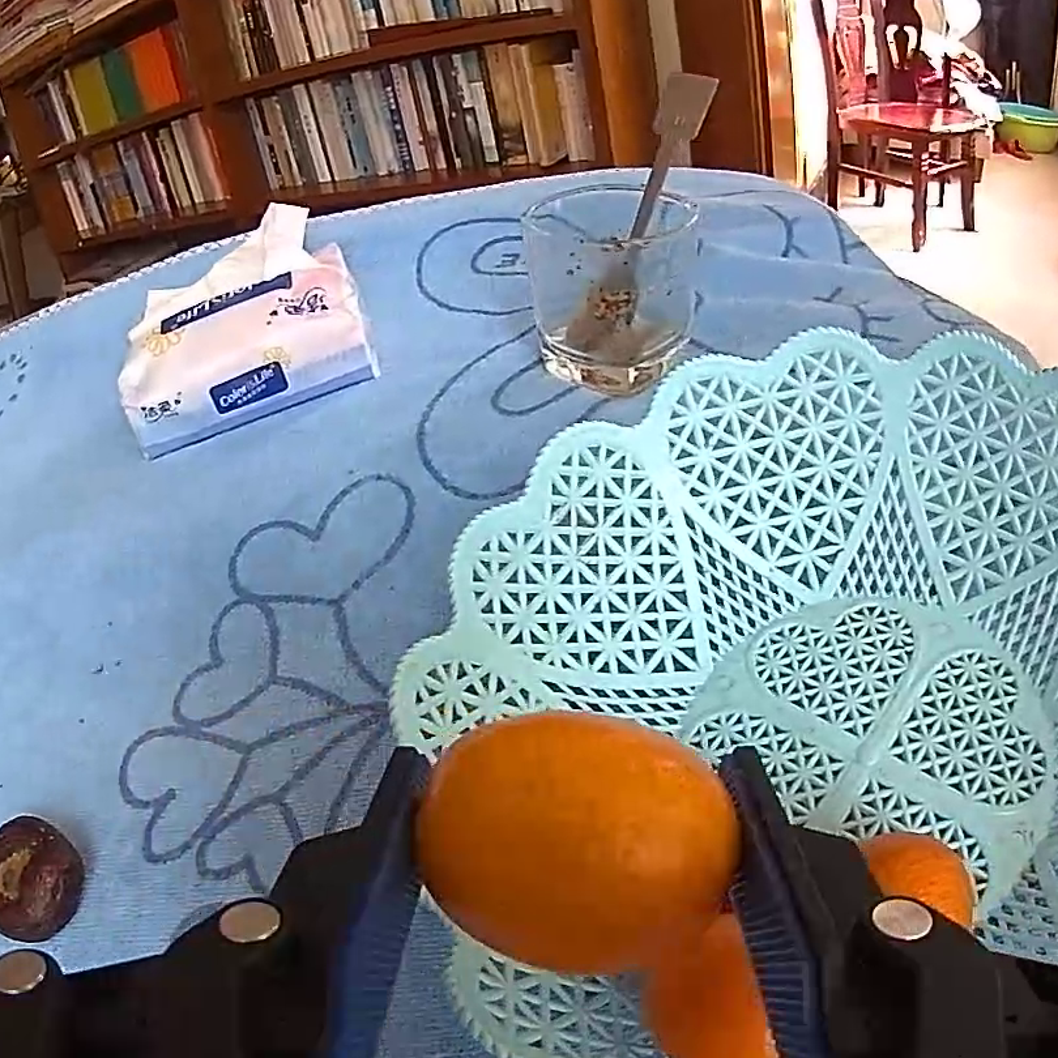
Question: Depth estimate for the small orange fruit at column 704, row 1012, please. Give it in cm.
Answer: 12.7

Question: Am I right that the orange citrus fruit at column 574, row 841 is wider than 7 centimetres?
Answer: No

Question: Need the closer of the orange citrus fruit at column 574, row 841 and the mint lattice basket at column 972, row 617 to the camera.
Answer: orange citrus fruit

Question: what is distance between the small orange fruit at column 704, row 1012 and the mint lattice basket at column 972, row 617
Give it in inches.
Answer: 5.6

